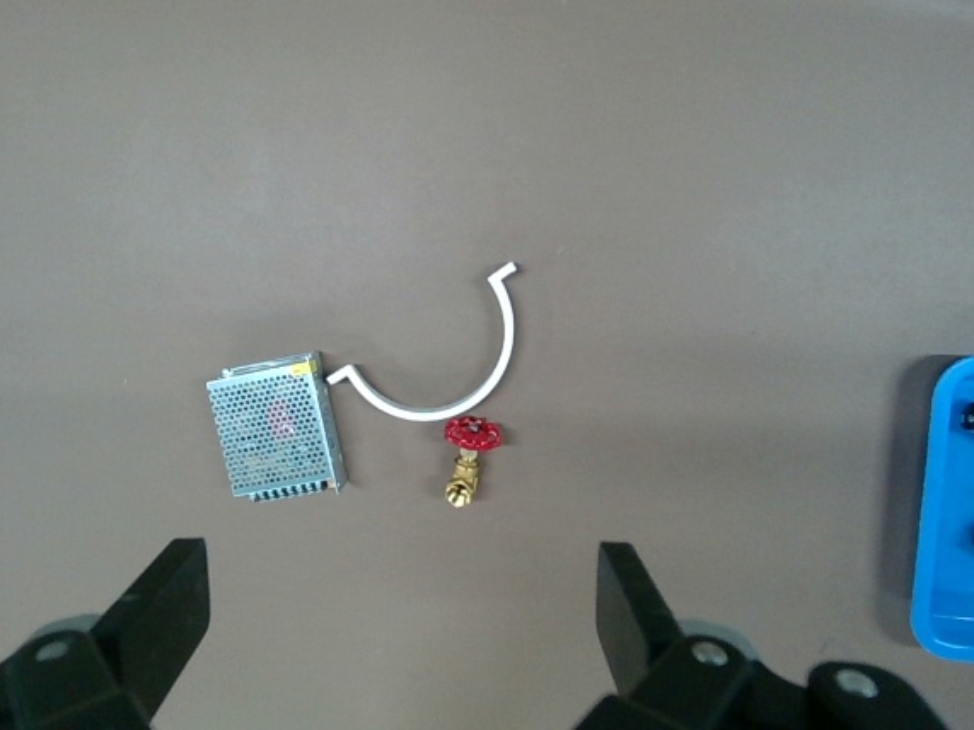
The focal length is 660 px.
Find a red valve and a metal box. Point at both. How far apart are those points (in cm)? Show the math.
Red valve: at (469, 432), depth ~ 58.3 cm
Metal box: at (273, 410), depth ~ 59.5 cm
Difference in the image plane ~ 17.7 cm
Depth difference = 59.5 - 58.3 = 1.2 cm
Straight-line distance = sqrt(difference in the image plane**2 + depth difference**2) = sqrt(17.7**2 + 1.2**2) = 17.7 cm
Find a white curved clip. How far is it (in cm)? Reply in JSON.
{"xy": [422, 415], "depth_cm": 60.1}
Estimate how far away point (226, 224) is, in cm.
62.3
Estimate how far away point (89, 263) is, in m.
0.64
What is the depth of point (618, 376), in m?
0.60
